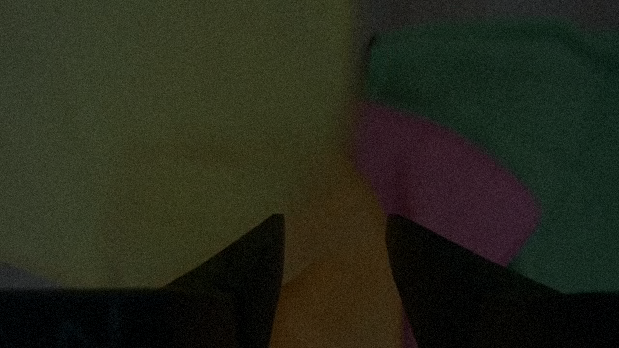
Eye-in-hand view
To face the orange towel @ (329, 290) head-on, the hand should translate 1 mm left and 51 mm down.
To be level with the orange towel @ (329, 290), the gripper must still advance 31 mm.
